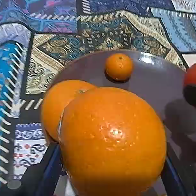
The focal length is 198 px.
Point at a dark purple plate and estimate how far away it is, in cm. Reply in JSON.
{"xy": [155, 84], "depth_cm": 24.9}
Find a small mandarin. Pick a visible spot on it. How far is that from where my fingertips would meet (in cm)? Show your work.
Where the fingertips would meet: pixel (110, 146), depth ≈ 13.1 cm
Small mandarin: pixel (119, 66), depth ≈ 23.3 cm
Ahead = object depth - fingertip depth = 23.3 - 13.1 = 10.2 cm
Right of the fingertips ≈ 1.0 cm
Down from the fingertips ≈ -6.9 cm
Distance = sqrt(ahead^2 + right^2 + down^2) = sqrt(10.2^2 + 1.0^2 + (-6.9)^2) = 12.4 cm
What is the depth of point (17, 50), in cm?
23.4
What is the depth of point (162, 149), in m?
0.095
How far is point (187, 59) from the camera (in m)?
0.305
